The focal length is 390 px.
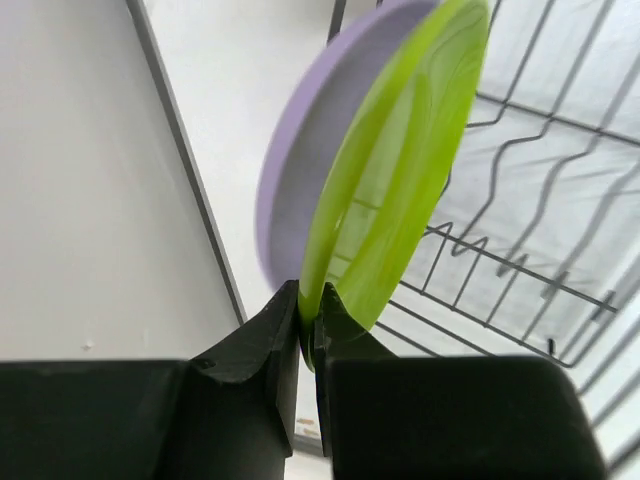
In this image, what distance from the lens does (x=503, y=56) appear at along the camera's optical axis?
0.265 metres

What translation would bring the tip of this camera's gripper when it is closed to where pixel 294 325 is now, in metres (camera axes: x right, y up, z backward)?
(-0.002, -0.005, 0.044)

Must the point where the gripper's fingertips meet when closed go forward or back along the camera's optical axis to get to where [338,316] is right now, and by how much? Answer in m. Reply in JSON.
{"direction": "back", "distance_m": 0.046}

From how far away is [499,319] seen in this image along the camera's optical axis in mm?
339

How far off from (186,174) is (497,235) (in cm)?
43.1

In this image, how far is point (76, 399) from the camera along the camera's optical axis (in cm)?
3.2

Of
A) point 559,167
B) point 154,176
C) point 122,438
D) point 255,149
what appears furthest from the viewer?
point 154,176

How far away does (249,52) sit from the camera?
0.377 metres

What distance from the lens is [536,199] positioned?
0.291 metres

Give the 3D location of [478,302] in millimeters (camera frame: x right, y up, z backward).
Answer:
(137, -50, -342)

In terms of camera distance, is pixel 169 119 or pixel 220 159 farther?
pixel 169 119

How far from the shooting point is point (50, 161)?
41.8 centimetres

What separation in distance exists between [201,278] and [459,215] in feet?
1.289

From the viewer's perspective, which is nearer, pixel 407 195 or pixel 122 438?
pixel 122 438

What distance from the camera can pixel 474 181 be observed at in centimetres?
30.6

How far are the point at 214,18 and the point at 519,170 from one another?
31.8 cm

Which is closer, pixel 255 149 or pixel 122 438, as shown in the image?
pixel 122 438

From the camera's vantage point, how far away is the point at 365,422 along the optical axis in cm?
3.1

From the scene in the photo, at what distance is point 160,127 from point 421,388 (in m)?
0.583

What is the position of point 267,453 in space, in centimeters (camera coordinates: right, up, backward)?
(-1.0, -3.7, -6.9)

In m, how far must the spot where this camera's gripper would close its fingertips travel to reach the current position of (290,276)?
0.061

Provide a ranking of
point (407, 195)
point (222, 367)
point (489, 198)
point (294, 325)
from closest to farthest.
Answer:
point (222, 367) < point (294, 325) < point (407, 195) < point (489, 198)

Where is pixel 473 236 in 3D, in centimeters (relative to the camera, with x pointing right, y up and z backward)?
(12.4, 0.8, -32.2)

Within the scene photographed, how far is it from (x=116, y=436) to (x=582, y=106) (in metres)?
0.312

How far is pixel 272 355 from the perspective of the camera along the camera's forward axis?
0.257ft

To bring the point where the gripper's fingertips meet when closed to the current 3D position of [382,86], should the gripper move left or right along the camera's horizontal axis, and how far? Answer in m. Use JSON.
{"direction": "right", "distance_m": 0.022}

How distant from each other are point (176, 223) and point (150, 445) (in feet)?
1.819
